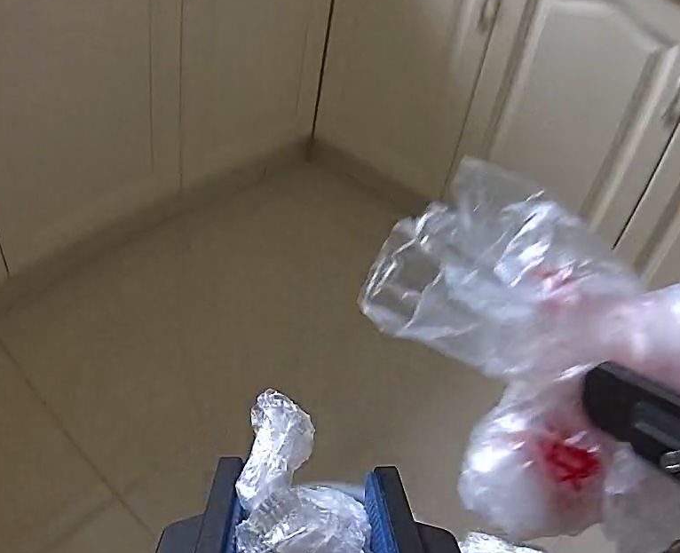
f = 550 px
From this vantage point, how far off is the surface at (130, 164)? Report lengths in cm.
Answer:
It's about 118.0 centimetres away.
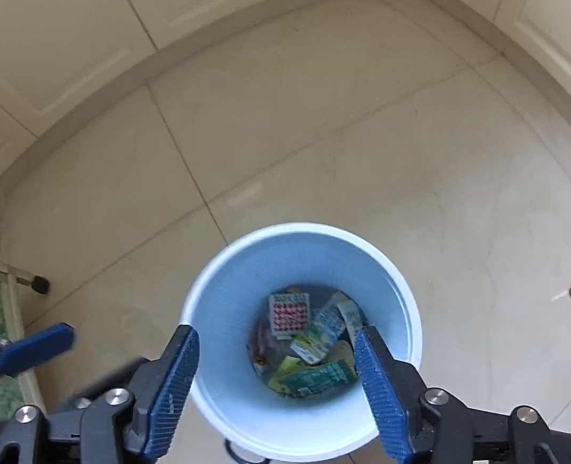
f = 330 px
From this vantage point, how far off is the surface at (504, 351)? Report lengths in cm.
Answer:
It's about 51.1 centimetres away.
